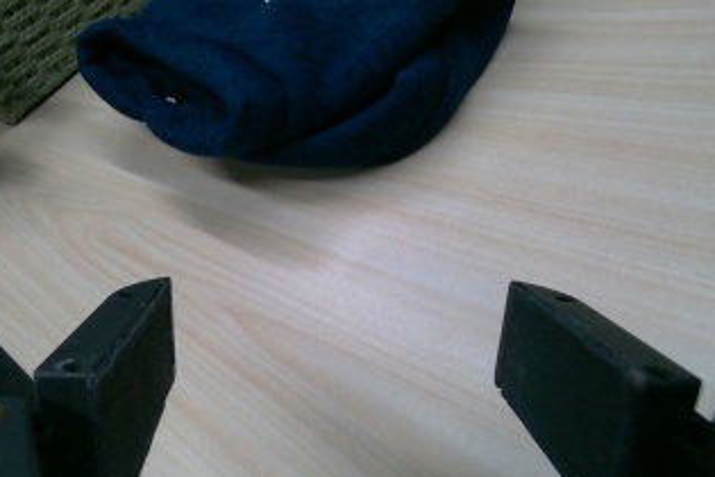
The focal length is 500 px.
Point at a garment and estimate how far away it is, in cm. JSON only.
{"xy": [296, 69], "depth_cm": 19.1}
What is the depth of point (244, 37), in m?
0.218
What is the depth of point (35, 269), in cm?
25.7
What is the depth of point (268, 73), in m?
0.195
